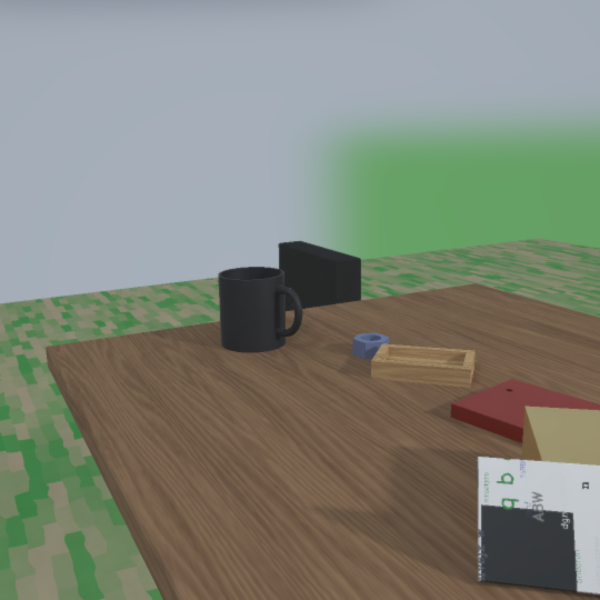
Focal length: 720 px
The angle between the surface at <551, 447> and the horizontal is 0°.
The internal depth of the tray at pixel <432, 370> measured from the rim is 1.1 centimetres.
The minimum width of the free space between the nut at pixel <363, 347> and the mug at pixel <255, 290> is 6.6 centimetres.
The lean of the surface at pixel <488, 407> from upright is 90°.
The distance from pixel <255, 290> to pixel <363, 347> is 14.8 centimetres.
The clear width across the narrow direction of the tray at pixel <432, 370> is 4.8 centimetres.
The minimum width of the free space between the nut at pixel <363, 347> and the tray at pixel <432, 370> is 0.6 centimetres.
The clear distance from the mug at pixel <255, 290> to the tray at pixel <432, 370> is 10.2 centimetres.
